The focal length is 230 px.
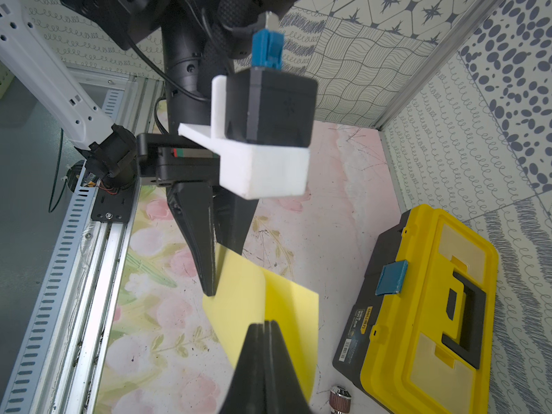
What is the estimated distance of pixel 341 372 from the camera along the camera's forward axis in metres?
0.464

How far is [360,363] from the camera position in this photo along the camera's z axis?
15.32 inches

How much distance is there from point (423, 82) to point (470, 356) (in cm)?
64.8

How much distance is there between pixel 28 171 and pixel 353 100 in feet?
2.887

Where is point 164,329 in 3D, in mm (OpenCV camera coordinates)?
(-213, 217, 429)

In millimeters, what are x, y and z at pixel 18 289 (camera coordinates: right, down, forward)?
(-461, 139, 386)

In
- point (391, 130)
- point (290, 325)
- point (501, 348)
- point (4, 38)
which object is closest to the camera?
point (290, 325)

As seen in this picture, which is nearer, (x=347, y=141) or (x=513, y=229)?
(x=513, y=229)

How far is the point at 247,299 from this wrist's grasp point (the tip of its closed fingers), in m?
0.032

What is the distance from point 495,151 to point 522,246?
0.188 metres

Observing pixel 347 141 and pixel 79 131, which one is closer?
pixel 79 131

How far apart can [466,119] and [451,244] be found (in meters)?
0.312

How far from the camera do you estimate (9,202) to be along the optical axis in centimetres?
42.6

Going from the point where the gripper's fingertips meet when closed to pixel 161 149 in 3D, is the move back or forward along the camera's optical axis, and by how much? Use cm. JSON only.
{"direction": "forward", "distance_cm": 4.1}

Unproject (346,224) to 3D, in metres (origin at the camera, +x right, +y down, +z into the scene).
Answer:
(0.186, 0.043, 0.636)

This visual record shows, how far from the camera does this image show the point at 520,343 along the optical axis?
1.537 feet

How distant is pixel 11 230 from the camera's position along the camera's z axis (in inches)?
16.20

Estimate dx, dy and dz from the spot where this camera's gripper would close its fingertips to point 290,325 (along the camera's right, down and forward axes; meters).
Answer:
(0.012, -0.002, 0.004)

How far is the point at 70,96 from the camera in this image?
326 mm

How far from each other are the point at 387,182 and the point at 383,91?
0.269m

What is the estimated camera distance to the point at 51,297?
1.300 feet

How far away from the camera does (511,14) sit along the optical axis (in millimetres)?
508

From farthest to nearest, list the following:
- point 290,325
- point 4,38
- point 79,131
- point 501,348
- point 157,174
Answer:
point 501,348 → point 79,131 → point 4,38 → point 157,174 → point 290,325

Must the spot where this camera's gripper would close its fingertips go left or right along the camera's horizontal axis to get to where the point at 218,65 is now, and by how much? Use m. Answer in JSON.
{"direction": "left", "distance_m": 0.036}

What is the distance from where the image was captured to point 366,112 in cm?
82.4

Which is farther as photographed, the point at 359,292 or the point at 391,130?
the point at 391,130

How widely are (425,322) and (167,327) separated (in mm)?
448
